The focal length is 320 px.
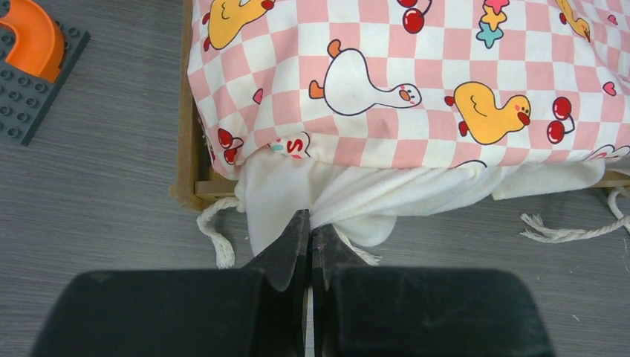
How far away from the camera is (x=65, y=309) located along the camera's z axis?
3.2 cm

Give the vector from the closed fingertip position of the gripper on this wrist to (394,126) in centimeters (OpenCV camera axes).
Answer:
(4.2, -4.4, 0.8)

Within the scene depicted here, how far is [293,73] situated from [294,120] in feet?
0.08

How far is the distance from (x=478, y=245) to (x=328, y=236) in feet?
1.02

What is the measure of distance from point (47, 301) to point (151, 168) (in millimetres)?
147

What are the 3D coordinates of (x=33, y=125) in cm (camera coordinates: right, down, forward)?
(-26.5, -5.2, 29.9)

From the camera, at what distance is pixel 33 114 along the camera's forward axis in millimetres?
299

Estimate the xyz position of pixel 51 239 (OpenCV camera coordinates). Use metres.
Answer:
(-0.243, 0.055, 0.293)

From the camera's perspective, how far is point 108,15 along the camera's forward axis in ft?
1.09

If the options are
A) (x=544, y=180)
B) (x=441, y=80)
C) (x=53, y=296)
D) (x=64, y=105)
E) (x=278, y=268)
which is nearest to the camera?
(x=278, y=268)

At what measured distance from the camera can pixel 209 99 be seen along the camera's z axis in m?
0.18

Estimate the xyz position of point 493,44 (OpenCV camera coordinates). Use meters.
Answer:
(0.100, -0.075, 0.177)

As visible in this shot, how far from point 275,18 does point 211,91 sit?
0.05m

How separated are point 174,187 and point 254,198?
9.1 cm

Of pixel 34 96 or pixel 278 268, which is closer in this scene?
pixel 278 268

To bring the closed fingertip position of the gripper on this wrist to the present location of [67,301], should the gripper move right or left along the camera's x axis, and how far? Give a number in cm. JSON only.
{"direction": "left", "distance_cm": 2.3}

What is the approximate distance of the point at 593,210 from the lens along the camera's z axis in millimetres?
387

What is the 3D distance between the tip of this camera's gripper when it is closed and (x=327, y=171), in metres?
0.03

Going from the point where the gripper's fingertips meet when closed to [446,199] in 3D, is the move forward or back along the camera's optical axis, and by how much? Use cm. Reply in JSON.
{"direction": "forward", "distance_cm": 2.6}

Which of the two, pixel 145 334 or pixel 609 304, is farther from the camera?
pixel 609 304

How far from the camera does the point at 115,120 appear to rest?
0.32 m

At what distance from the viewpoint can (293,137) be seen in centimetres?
16.2

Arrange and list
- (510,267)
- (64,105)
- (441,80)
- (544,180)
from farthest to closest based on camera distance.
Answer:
(510,267), (64,105), (544,180), (441,80)

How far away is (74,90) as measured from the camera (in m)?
0.32

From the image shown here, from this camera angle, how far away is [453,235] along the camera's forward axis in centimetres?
35.5

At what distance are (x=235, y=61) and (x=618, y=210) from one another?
47.6 cm

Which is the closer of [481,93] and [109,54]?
[481,93]
